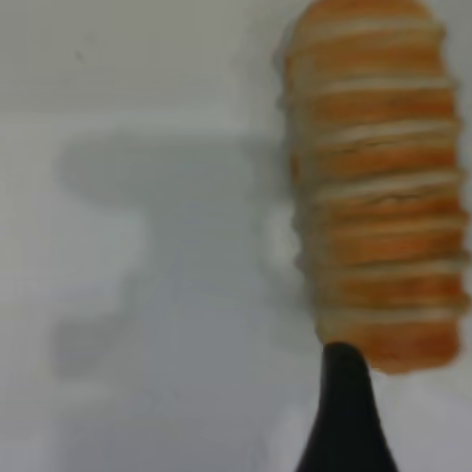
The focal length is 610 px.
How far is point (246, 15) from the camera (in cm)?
25.1
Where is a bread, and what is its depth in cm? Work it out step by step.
Location: (377, 180)
Edge pixels: (294, 193), (463, 176)
Size in the image = sqrt((463 - 294)^2 + (193 - 176)^2) = 170 px
Physical size ≈ 6.4 cm
Depth = focal length * physical size / size in the image = 610 * 6.4 / 170 = 23.0 cm
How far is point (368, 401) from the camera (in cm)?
10.3
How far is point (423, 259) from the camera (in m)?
0.218
